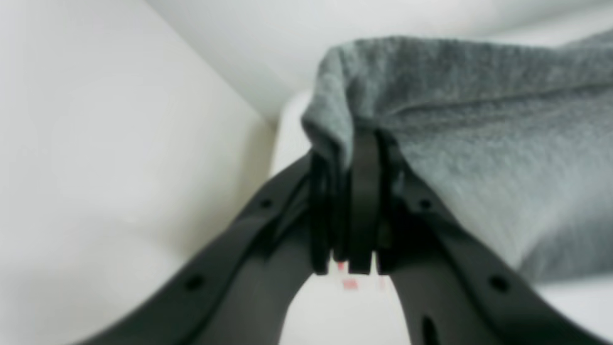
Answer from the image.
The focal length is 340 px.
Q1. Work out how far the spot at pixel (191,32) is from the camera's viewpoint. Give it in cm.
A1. Roughly 65.7 cm

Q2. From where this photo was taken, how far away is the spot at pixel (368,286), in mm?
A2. Roughly 430 mm

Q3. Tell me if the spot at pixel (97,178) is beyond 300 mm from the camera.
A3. Yep

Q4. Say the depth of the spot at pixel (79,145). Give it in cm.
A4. Roughly 48.7 cm

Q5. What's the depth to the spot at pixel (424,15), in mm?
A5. Roughly 559 mm

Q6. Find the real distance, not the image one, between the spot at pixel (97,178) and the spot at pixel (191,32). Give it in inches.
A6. Roughly 12.4 in

